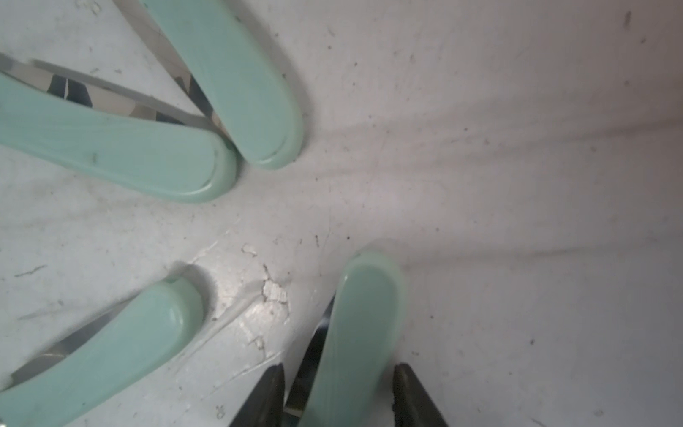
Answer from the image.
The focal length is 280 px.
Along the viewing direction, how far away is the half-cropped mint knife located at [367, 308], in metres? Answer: 0.088m
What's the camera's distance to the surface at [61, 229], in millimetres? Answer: 95mm
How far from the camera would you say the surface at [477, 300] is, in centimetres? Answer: 8.9cm
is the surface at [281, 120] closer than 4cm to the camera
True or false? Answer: false
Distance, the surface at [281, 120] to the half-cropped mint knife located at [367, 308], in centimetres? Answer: 5.9cm
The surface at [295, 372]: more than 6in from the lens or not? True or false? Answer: false
